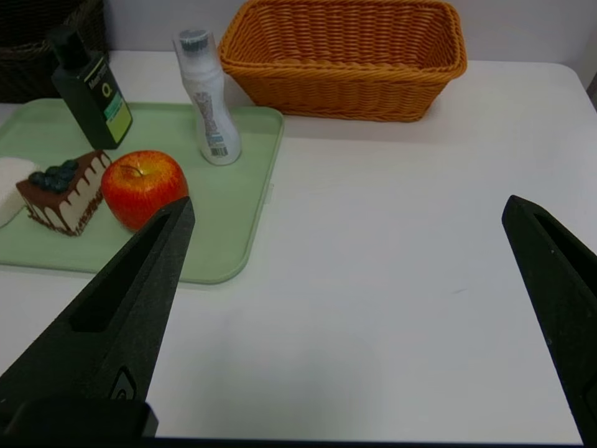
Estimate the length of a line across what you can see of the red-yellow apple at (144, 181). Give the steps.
Physical size ~ 7.3 cm
Endpoints: (109, 207), (175, 161)
Size in pixels = sqrt((175 - 109)**2 + (207 - 161)**2) = 80 px
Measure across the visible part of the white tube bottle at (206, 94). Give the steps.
Physical size ~ 14.7 cm
Endpoints: (191, 30), (224, 164)
Size in pixels = sqrt((224 - 191)**2 + (164 - 30)**2) = 138 px
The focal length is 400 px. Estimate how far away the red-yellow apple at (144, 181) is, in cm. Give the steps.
Depth = focal length * physical size / size in pixels = 400 * 7.3 / 80 = 36.5 cm
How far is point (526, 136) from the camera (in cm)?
48.6
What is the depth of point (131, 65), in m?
0.633
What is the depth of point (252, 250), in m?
0.397
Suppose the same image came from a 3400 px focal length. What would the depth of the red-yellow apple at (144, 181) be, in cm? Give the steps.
Depth = focal length * physical size / size in pixels = 3400 * 7.3 / 80 = 310.2 cm
